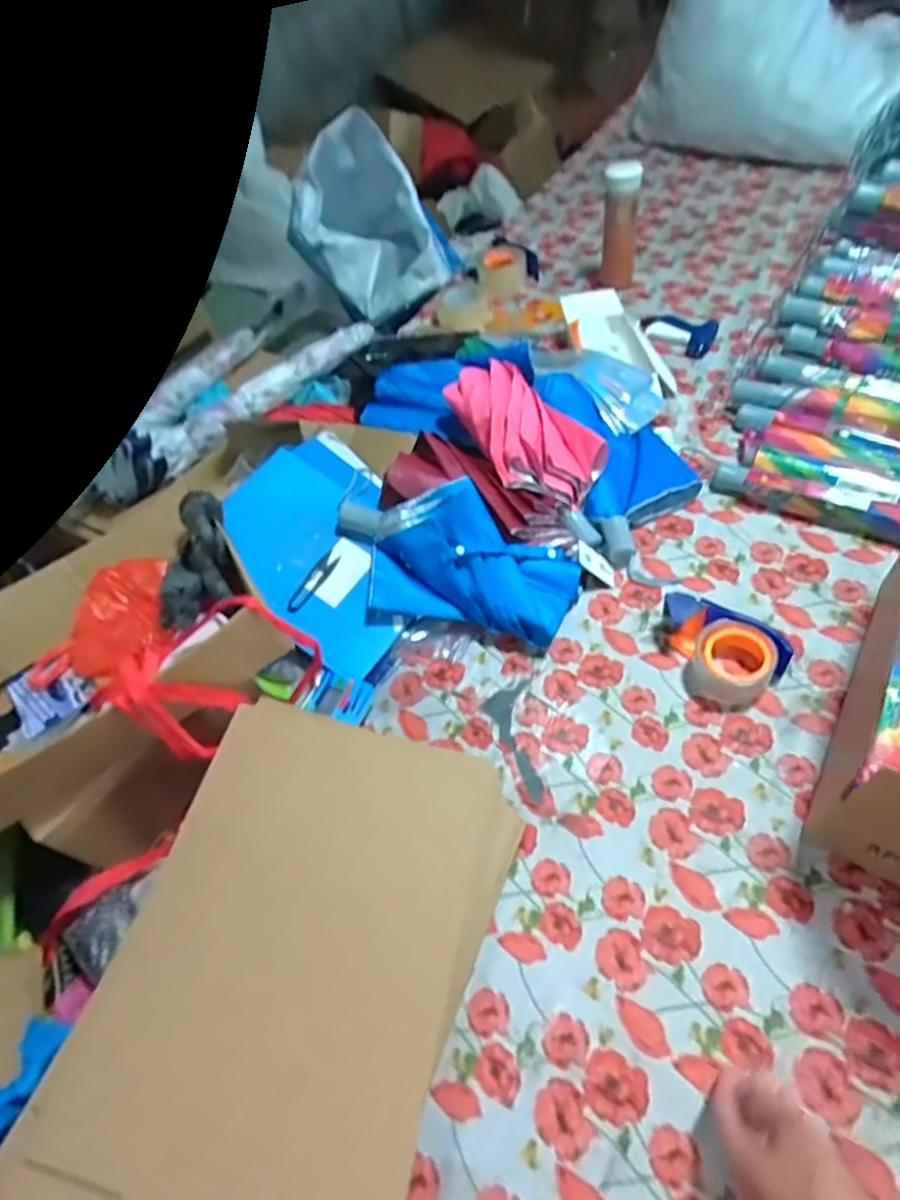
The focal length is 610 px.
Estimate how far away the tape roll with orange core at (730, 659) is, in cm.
69.8
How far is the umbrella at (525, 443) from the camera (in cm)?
88.9
